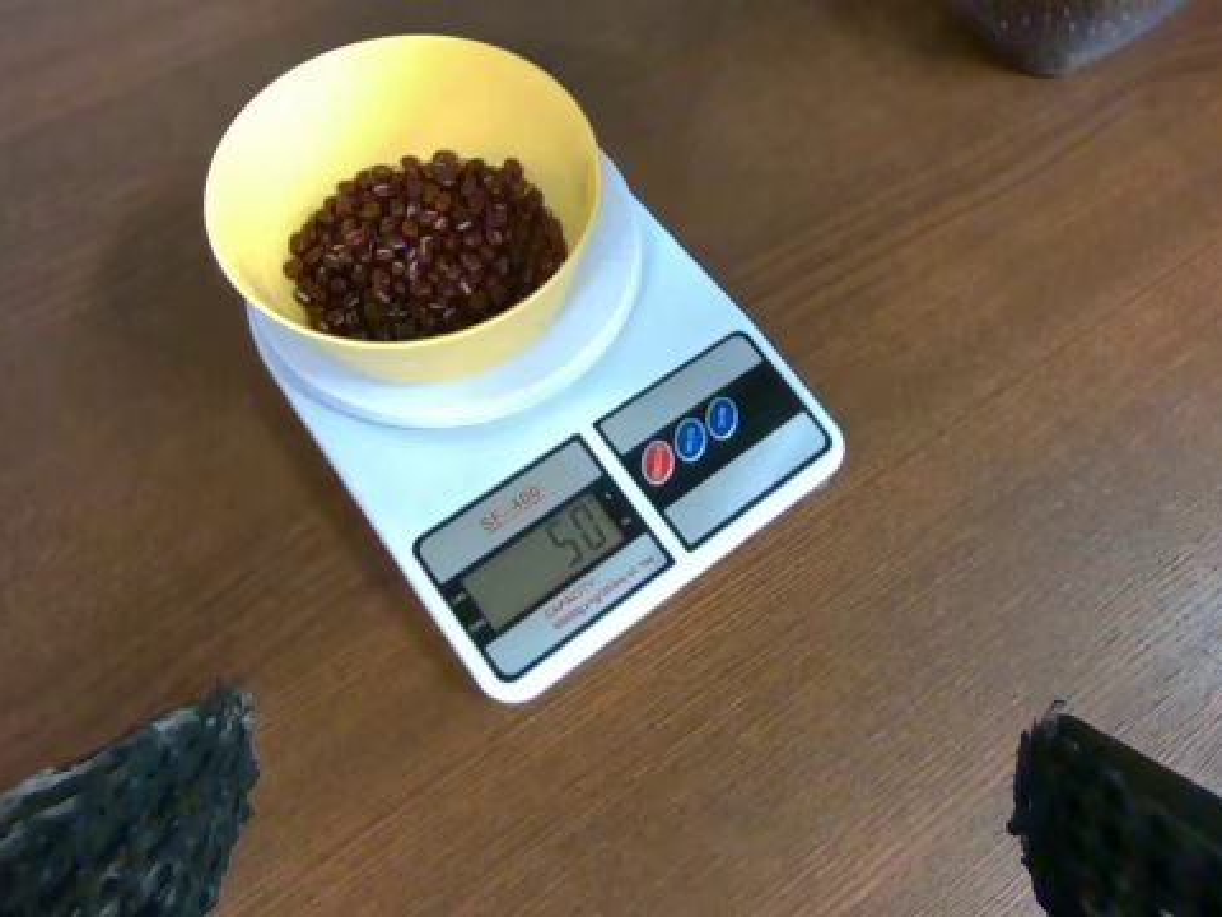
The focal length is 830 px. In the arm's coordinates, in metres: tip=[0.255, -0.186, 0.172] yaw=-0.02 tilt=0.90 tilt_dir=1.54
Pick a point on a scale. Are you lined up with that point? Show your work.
Scale: pixel (558, 480)
Spot straight below the gripper: (631, 817)
Error right in the picture ≈ -0.026 m
Error up in the picture ≈ 0.104 m
Picture right, in the arm's axes = (cos(yaw), sin(yaw)) = (cos(-0.02), sin(-0.02)) = (1.000, -0.020)
Picture up, in the arm's axes = (-sin(yaw), cos(yaw)) = (0.020, 1.000)
Move = error right × picture right + error up × picture up = -0.026 × (1.000, -0.020) + 0.104 × (0.020, 1.000) = (-0.024, 0.105) m
Goal = tip + move = (0.255, -0.186) + (-0.024, 0.105) = (0.231, -0.081) m
Length of the move = √((-0.024)² + 0.105²) = 0.108 m
Lined up (within 0.02 m)? 0.108 ≥ 0.02, so no
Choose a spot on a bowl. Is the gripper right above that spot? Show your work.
Bowl: pixel (395, 98)
Spot straight below the gripper: (631, 817)
Error right in the picture ≈ -0.087 m
Error up in the picture ≈ 0.224 m
Picture right, in the arm's axes = (cos(yaw), sin(yaw)) = (cos(-0.02), sin(-0.02)) = (1.000, -0.020)
Picture up, in the arm's axes = (-sin(yaw), cos(yaw)) = (0.020, 1.000)
Move = error right × picture right + error up × picture up = -0.087 × (1.000, -0.020) + 0.224 × (0.020, 1.000) = (-0.083, 0.226) m
Goal = tip + move = (0.255, -0.186) + (-0.083, 0.226) = (0.172, 0.040) m
Length of the move = √((-0.083)² + 0.226²) = 0.241 m
Lined up (within 0.02 m)? 0.241 ≥ 0.02, so no
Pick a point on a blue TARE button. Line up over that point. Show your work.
Blue TARE button: pixel (724, 408)
Spot straight below the gripper: (631, 817)
Error right in the picture ≈ 0.031 m
Error up in the picture ≈ 0.135 m
Picture right, in the arm's axes = (cos(yaw), sin(yaw)) = (cos(-0.02), sin(-0.02)) = (1.000, -0.020)
Picture up, in the arm's axes = (-sin(yaw), cos(yaw)) = (0.020, 1.000)
Move = error right × picture right + error up × picture up = 0.031 × (1.000, -0.020) + 0.135 × (0.020, 1.000) = (0.034, 0.134) m
Goal = tip + move = (0.255, -0.186) + (0.034, 0.134) = (0.289, -0.052) m
Length of the move = √(0.034² + 0.134²) = 0.138 m
Lined up before moving (within 0.02 m)? 0.138 ≥ 0.02, so no
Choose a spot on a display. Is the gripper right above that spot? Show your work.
Display: pixel (576, 536)
Spot straight below the gripper: (631, 817)
Error right in the picture ≈ -0.020 m
Error up in the picture ≈ 0.086 m
Picture right, in the arm's axes = (cos(yaw), sin(yaw)) = (cos(-0.02), sin(-0.02)) = (1.000, -0.020)
Picture up, in the arm's axes = (-sin(yaw), cos(yaw)) = (0.020, 1.000)
Move = error right × picture right + error up × picture up = -0.020 × (1.000, -0.020) + 0.086 × (0.020, 1.000) = (-0.018, 0.086) m
Goal = tip + move = (0.255, -0.186) + (-0.018, 0.086) = (0.237, -0.100) m
Length of the move = √((-0.018)² + 0.086²) = 0.088 m
Lined up (within 0.02 m)? 0.088 ≥ 0.02, so no
